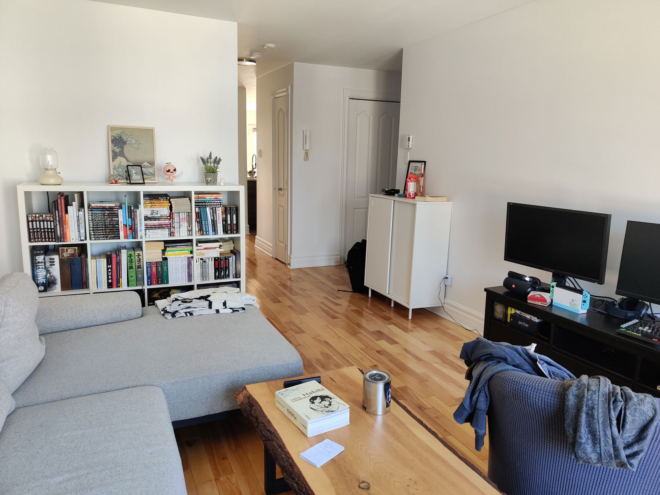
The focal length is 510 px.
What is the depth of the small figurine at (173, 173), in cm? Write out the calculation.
Edges: (163, 166), (179, 178)
Physical span: about 14.5 cm
Apparent span = sqrt((179 - 163)^2 + (178 - 166)^2) = 20 px
Distance from the camera = focal length * physical span / apparent span = 510 * 14.5 / 20 = 369.8 cm
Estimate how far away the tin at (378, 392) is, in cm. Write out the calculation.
Edges: (377, 369), (376, 414)
Physical span: about 16.7 cm
Apparent span = sqrt((377 - 376)^2 + (414 - 369)^2) = 45 px
Distance from the camera = focal length * physical span / apparent span = 510 * 16.7 / 45 = 189.3 cm
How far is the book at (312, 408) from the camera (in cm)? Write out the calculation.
Edges: (276, 392), (349, 424)
Physical span: about 29.0 cm
Apparent span = sqrt((349 - 276)^2 + (424 - 392)^2) = 80 px
Distance from the camera = focal length * physical span / apparent span = 510 * 29.0 / 80 = 184.9 cm
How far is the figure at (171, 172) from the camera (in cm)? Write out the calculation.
Edges: (165, 163), (182, 176)
Physical span: about 15.3 cm
Apparent span = sqrt((182 - 165)^2 + (176 - 163)^2) = 21 px
Distance from the camera = focal length * physical span / apparent span = 510 * 15.3 / 21 = 371.6 cm
